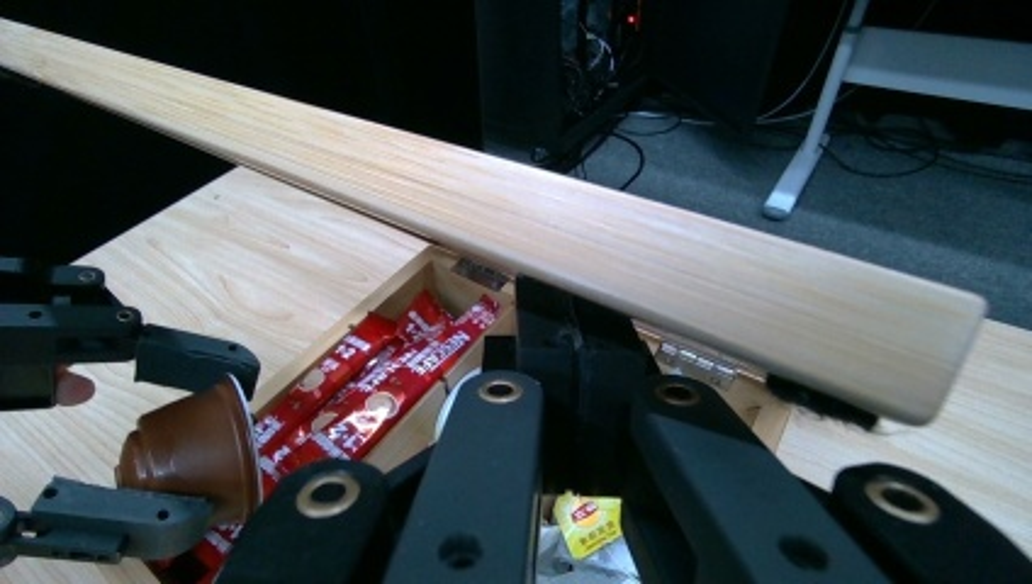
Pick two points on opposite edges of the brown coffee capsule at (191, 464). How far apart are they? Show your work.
True size ≈ 4.0 cm
Edges: (165, 407), (219, 522)
Apparent size = √((219 − 165)² + (522 − 407)²) = 127 px
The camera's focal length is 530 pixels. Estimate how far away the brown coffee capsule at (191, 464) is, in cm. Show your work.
Depth = focal length × true size / apparent size = 530 × 4.0 / 127 = 16.7 cm
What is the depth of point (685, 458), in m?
0.061
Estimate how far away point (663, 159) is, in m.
1.712
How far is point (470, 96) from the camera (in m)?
1.532
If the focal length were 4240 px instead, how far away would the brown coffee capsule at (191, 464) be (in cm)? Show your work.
Depth = focal length × true size / apparent size = 4240 × 4.0 / 127 = 133.5 cm
